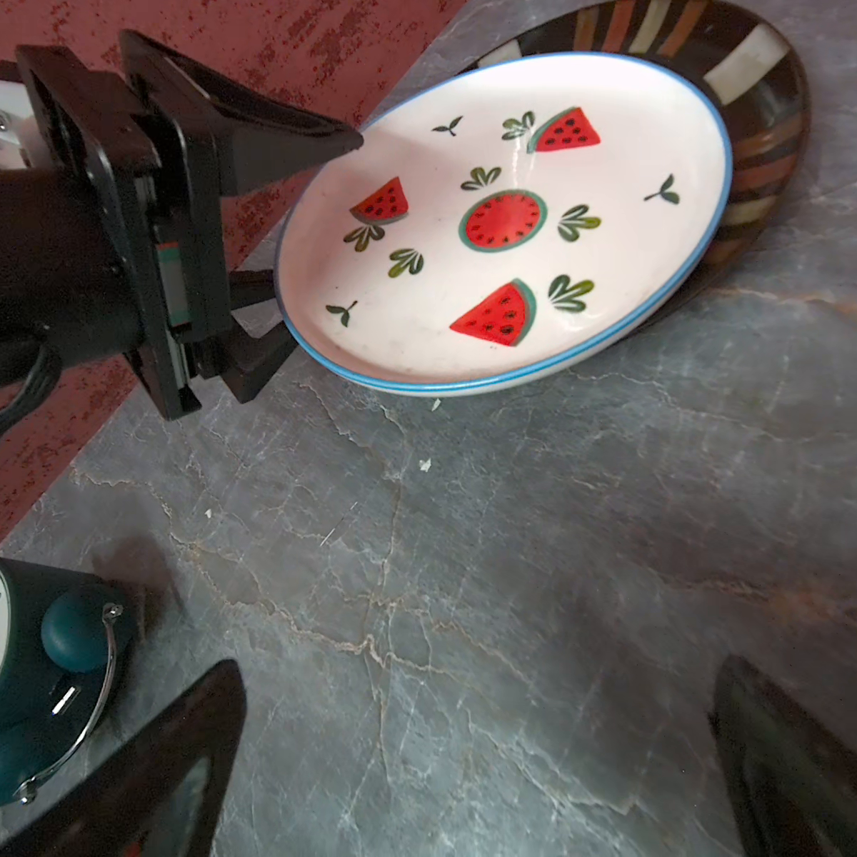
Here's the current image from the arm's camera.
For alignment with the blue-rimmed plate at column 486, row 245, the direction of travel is right.
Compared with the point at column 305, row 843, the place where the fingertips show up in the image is higher.
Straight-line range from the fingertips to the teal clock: 225 mm.
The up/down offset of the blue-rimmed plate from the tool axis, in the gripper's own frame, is 53 mm up.
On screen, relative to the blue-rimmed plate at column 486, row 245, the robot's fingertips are lower.
